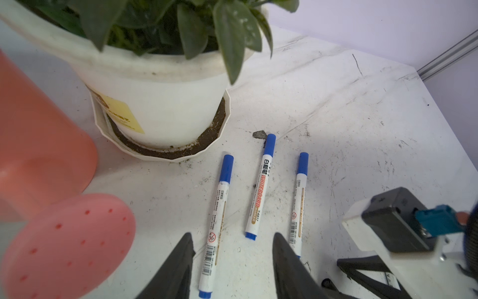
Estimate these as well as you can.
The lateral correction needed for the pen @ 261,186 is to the right.
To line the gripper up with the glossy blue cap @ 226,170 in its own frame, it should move 1 cm to the left and 3 cm down.
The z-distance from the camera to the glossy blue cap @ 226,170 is 21 cm.
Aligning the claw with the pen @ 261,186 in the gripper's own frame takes 3 cm to the right and 5 cm down.
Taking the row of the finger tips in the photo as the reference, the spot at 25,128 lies above it.
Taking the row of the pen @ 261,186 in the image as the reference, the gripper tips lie below it.
